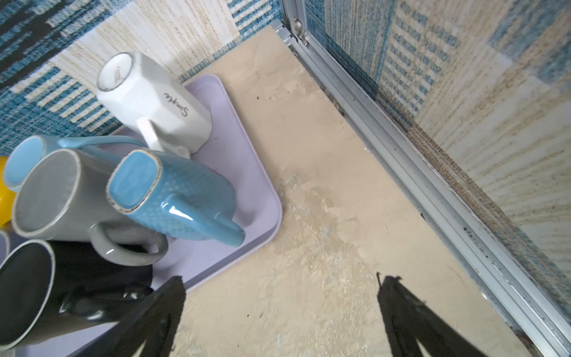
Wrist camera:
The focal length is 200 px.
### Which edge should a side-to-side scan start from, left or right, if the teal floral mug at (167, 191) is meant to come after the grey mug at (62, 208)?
left

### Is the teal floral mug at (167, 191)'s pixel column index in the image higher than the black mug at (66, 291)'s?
yes

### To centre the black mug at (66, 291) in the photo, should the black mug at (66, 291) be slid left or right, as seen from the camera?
right

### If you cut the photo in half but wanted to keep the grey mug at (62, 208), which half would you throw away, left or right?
right

